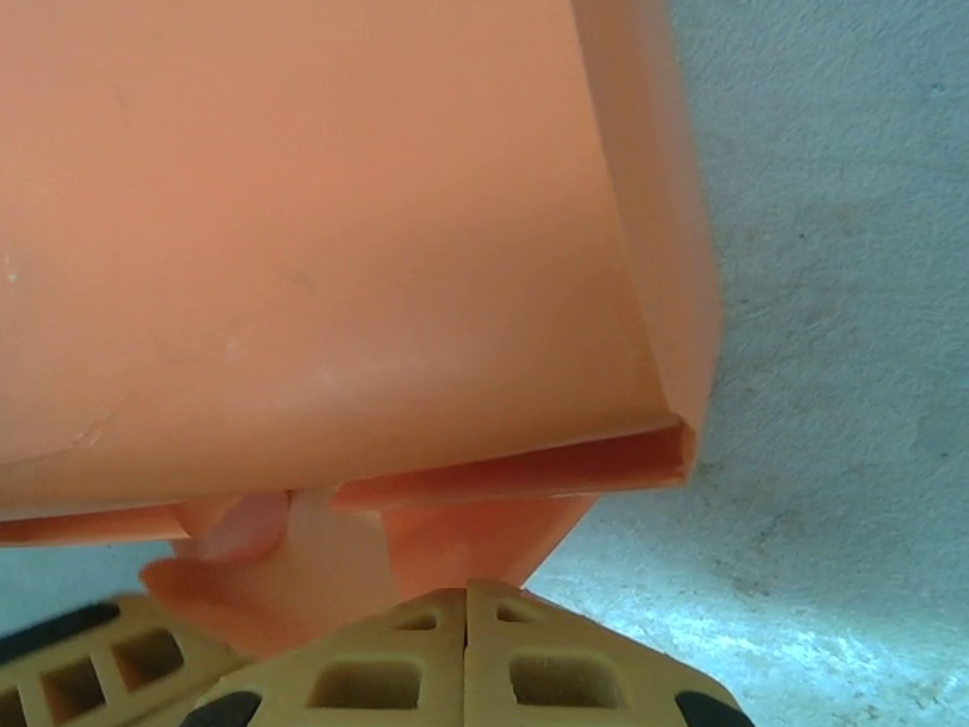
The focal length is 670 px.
My hand camera: how far up or down to the orange package from my aim? Report lengths in centimetres. Roughly is fine. Don't use digits. -> Six centimetres up.
is the orange package more right than the gripper fingers
Write 1 for yes and 0 for no. -> 0
